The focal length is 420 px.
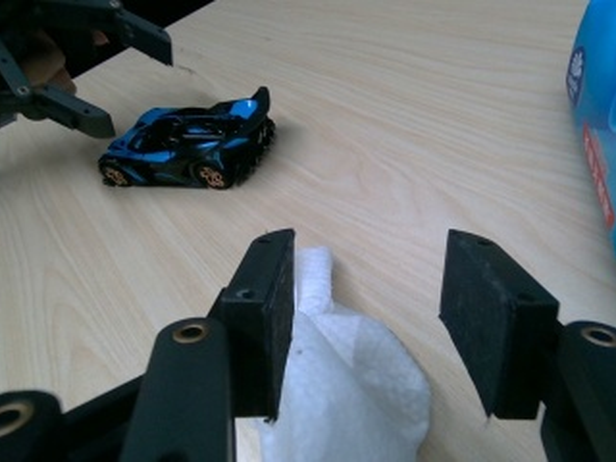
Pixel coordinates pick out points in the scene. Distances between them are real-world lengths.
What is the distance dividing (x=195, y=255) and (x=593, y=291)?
19.3cm

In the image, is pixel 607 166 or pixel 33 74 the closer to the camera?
pixel 607 166

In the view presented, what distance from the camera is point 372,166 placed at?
24.4cm

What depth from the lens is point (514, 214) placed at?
18.9 centimetres

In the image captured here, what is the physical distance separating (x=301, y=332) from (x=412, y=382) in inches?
1.75

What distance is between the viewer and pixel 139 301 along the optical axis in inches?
8.98

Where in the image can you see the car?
[185, 145]

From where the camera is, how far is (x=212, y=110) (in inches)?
11.36

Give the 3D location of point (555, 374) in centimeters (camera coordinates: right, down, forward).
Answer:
(4.1, 2.4, 6.6)

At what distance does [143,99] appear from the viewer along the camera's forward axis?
42.7 cm

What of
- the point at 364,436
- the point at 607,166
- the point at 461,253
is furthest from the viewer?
the point at 607,166

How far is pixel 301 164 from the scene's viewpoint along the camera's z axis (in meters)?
0.27

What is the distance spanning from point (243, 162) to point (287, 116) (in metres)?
0.07

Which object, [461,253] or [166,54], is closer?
[461,253]

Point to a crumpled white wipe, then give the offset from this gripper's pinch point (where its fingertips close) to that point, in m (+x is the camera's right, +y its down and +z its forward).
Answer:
(345, 384), offset (-0.002, 0.045, 0.028)

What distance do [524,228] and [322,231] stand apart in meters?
0.10

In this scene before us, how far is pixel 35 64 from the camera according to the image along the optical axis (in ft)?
0.98

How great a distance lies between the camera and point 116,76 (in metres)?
0.51

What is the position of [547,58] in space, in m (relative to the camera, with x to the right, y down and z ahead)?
(0.156, -0.112, 0.263)
